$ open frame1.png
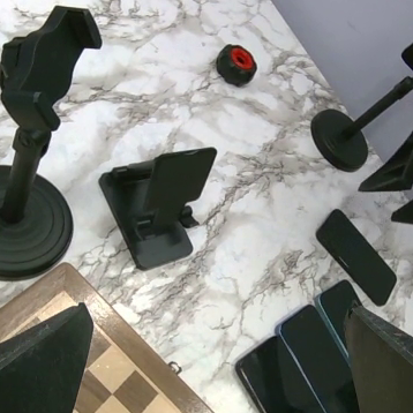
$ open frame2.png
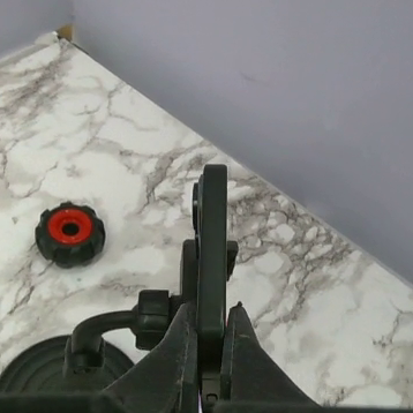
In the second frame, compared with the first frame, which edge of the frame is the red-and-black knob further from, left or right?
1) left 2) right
2
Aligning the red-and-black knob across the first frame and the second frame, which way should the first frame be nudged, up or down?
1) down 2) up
1
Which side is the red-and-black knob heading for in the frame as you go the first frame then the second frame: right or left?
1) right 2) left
2
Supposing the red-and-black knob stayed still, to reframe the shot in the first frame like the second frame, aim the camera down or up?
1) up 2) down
1
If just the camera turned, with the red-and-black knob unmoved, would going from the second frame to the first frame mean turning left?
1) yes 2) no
1
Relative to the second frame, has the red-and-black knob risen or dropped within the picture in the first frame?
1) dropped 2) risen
2
